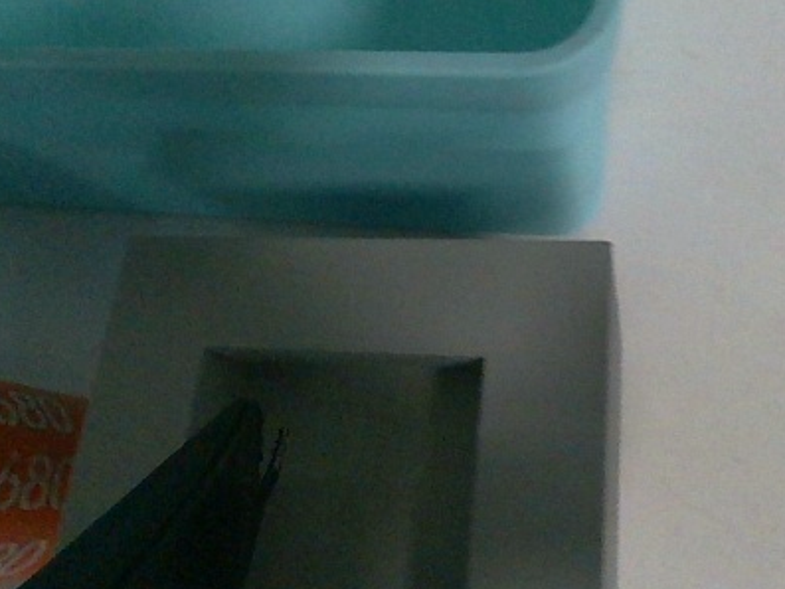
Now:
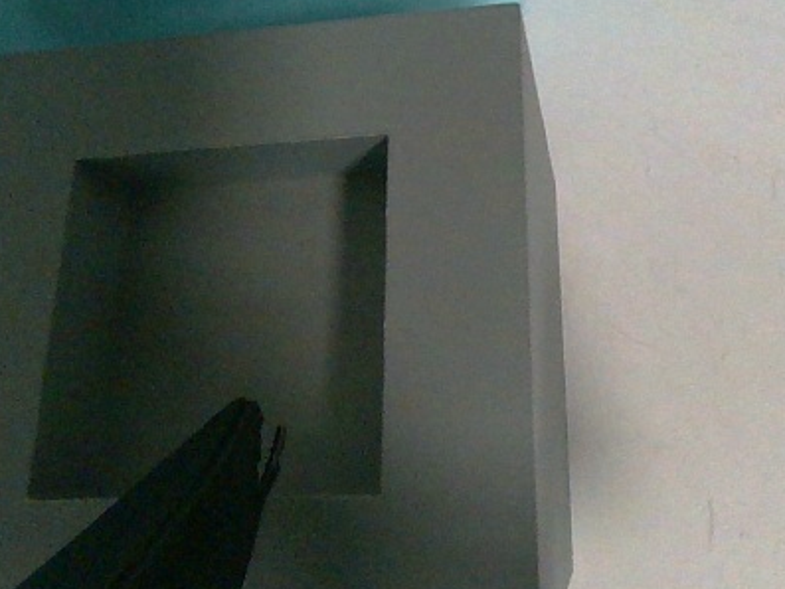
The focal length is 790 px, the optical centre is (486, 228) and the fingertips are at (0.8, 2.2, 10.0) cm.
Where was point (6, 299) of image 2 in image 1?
[137, 468]
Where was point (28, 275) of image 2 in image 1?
[156, 447]
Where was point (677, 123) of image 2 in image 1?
[741, 290]
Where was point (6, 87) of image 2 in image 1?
[149, 280]
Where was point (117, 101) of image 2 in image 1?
[246, 302]
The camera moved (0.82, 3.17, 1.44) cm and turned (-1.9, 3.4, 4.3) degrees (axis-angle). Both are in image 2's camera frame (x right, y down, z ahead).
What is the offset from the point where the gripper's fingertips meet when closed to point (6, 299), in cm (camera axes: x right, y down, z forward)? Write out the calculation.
Match in image 1: (137, 468)
Lens distortion: small
Corrected for the turn = (137, 468) rotated by (1.9, -3.4, -4.3) degrees = (102, 474)
Shift in y = 474 − 299 = 175 px
Pixels from centre = 474 − 228 = 246 px
Depth = (focal length × move down − pixels from centre × move ahead) / shift = (790 × 3.17 − 246 × 1.44) / 175 = (2504.3 − 354.24) / 175 = 2150.06 / 175 = 12.3 cm
Right of the camera = (x − centre x) × depth / focal length = (6 − 486) × 12.3 / 790 = -7.5 cm
Down from the camera = (y − centre y) × depth / focal length = (299 − 228) × 12.3 / 790 = 1.1 cm
From the fingertips = (right, down, depth) − fingertips = (-7.5, 1.1, 12.3) − (0.8, 2.2, 10.0) = (-8.3, -1.1, 2.3) cm
Between the fingers? no
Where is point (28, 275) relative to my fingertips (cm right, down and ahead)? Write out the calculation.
Match in image 1: (156, 447)
Lens distortion: small
Corrected for the turn = (156, 447) rotated by (1.9, -3.4, -4.3) degrees = (120, 451)
Shift in y = 451 − 275 = 176 px
Pixels from centre = 451 − 228 = 223 px
Depth = (focal length × move down − pixels from centre × move ahead) / shift = (790 × 3.17 − 223 × 1.44) / 176 = (2504.3 − 321.12) / 176 = 2183.18 / 176 = 12.4 cm
Right of the camera = (x − centre x) × depth / focal length = (28 − 486) × 12.4 / 790 = -7.2 cm
Down from the camera = (y − centre y) × depth / focal length = (275 − 228) × 12.4 / 790 = 0.7 cm
From the fingertips = (right, down, depth) − fingertips = (-7.2, 0.7, 12.4) − (0.8, 2.2, 10.0) = (-8.0, -1.5, 2.4) cm
Between the fingers? no
